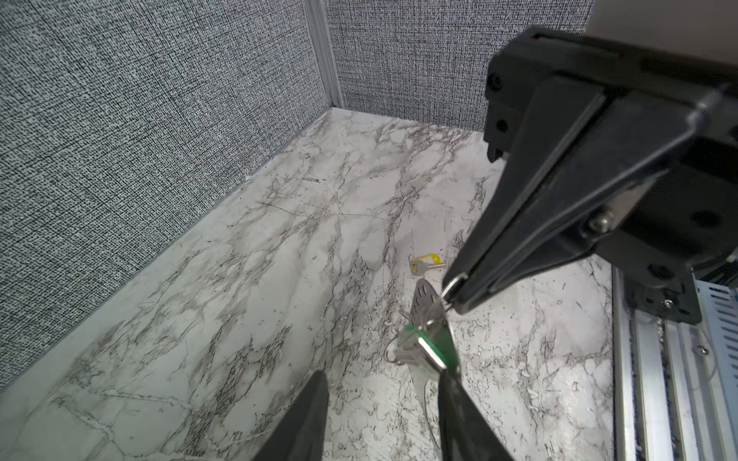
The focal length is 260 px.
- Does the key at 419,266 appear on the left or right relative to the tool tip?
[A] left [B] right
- [B] right
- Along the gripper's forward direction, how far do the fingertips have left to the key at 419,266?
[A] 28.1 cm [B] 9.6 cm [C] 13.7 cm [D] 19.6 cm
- [A] 28.1 cm
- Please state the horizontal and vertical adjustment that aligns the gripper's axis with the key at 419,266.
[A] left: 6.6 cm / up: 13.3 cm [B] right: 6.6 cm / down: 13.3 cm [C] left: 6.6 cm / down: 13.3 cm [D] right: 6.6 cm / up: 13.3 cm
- [B] right: 6.6 cm / down: 13.3 cm
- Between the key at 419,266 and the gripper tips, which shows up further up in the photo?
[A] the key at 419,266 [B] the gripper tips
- [A] the key at 419,266
